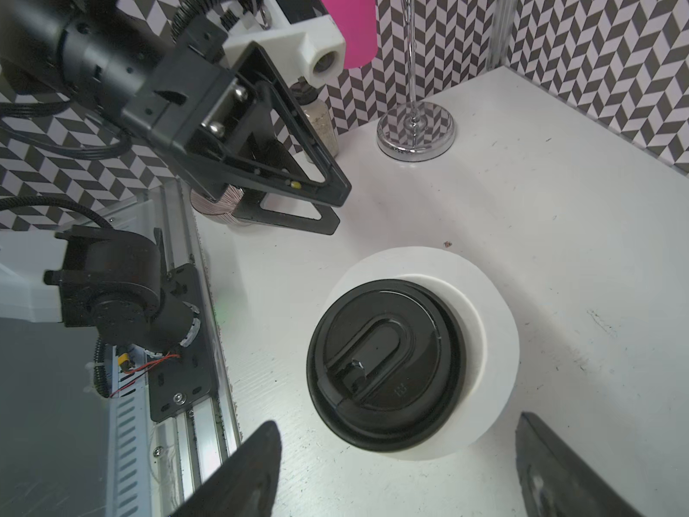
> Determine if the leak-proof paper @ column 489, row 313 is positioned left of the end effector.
Nope
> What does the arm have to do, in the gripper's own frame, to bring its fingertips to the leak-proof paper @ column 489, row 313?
Right: 0.077 m, down: 0.029 m, forward: 0.106 m
